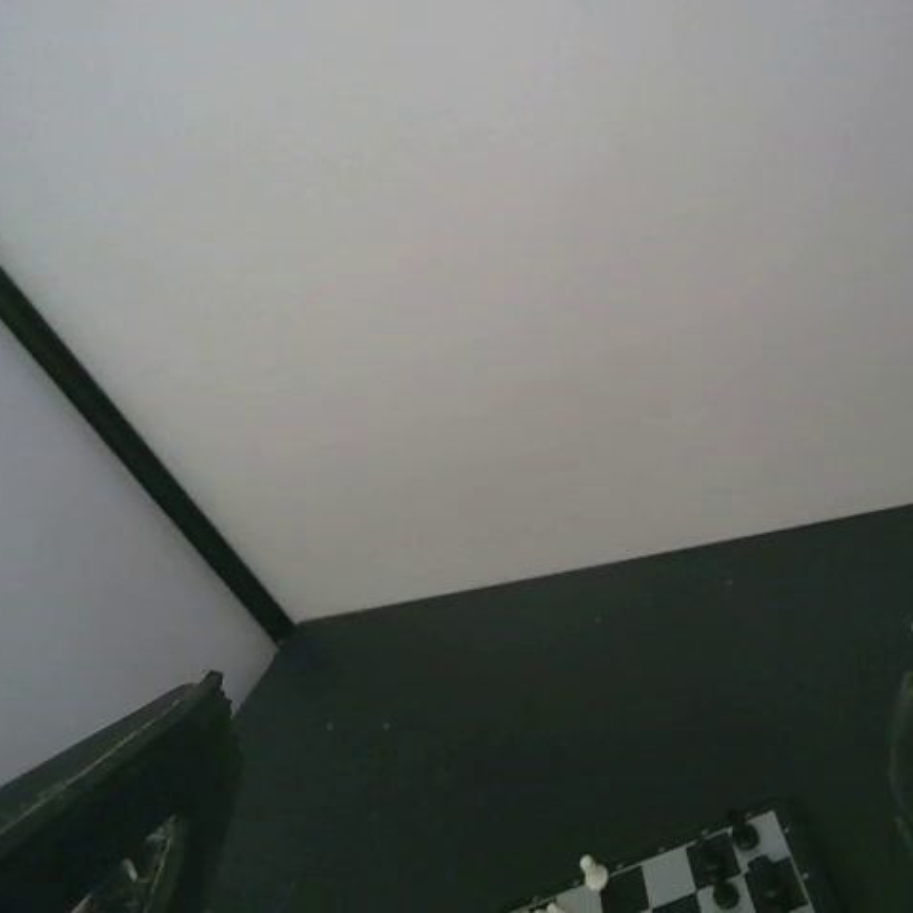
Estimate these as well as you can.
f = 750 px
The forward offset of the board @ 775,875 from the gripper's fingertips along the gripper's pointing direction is 22.3 centimeters.
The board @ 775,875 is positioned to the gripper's right.
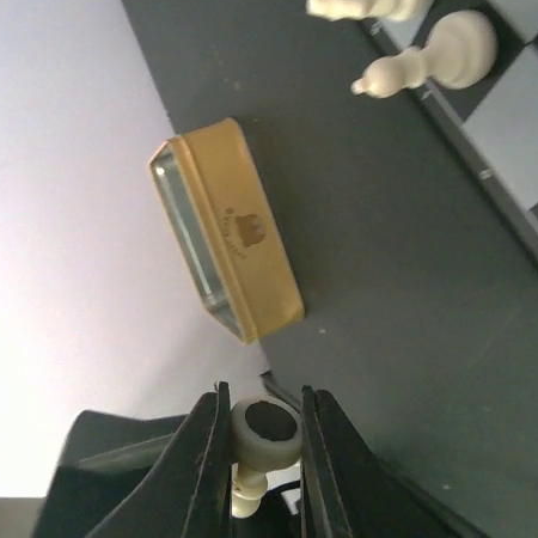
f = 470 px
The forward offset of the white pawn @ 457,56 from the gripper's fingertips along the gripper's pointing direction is 5.9 centimeters.
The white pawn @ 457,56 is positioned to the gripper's right.
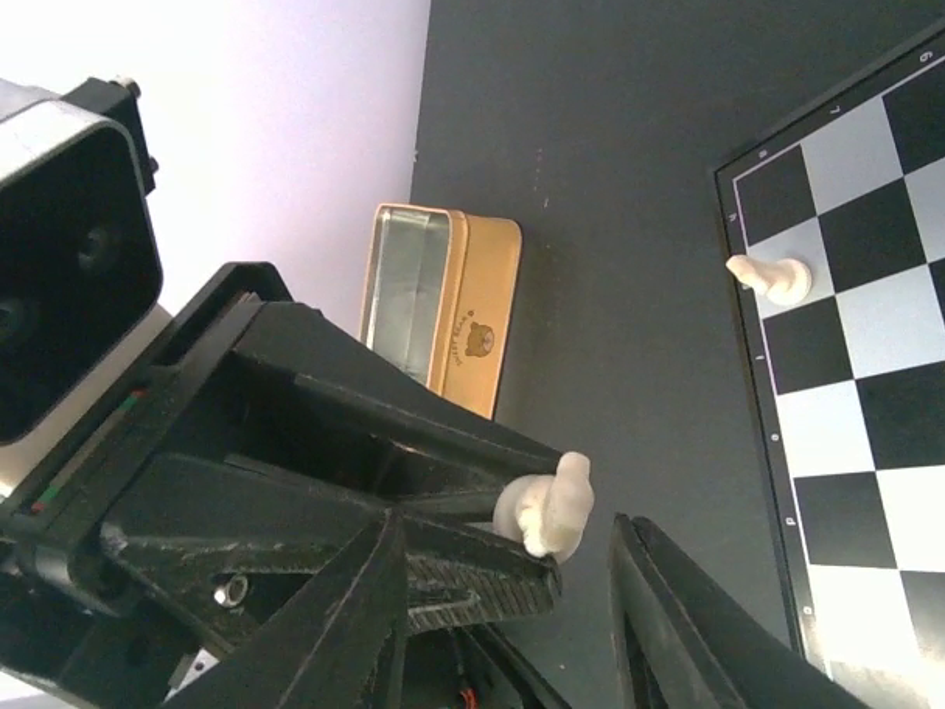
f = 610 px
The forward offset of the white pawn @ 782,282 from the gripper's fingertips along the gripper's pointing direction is 14.2 centimeters.
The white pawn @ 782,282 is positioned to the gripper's right.
